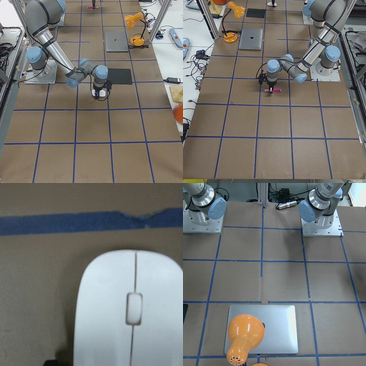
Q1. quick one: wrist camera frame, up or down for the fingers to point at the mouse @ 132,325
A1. up

